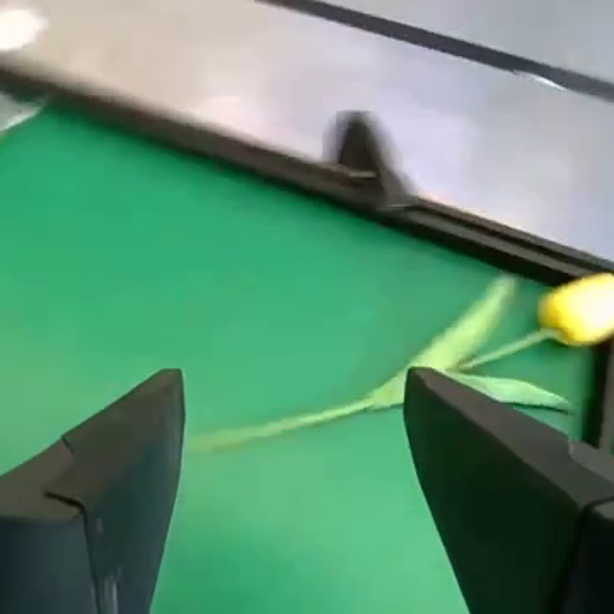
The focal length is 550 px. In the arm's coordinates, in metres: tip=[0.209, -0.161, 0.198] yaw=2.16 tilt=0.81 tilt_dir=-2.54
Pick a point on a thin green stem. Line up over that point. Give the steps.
Thin green stem: at (544, 333)
Spot straight below the gripper: (268, 506)
Gap right in the picture ≈ 0.175 m
Gap up in the picture ≈ 0.102 m
Picture right, in the arm's axes = (cos(yaw), sin(yaw)) = (cos(2.16), sin(2.16)) = (-0.556, 0.831)
Picture up, in the arm's axes = (-sin(yaw), cos(yaw)) = (-0.831, -0.556)
Move = gap right × picture right + gap up × picture up = 0.175 × (-0.556, 0.831) + 0.102 × (-0.831, -0.556) = (-0.182, 0.089) m
Target = tip + move = (0.209, -0.161) + (-0.182, 0.089) = (0.027, -0.072) m
Distance to move = √((-0.182)² + 0.089²) = 0.203 m
Lined up before the move (within 0.02 m)? 0.203 ≥ 0.02, so no
